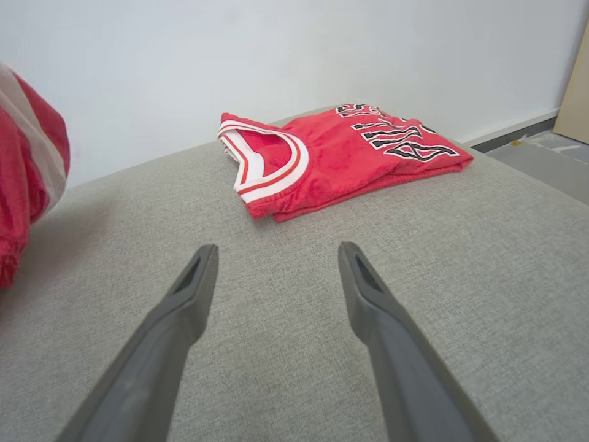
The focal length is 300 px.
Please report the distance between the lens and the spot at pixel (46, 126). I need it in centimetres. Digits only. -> 23.1
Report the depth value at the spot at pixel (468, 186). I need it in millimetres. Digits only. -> 264
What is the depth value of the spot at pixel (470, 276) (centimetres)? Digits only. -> 19.2
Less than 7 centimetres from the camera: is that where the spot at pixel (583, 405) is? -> no
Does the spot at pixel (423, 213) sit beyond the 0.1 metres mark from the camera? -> yes
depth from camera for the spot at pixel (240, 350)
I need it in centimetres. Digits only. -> 17.1
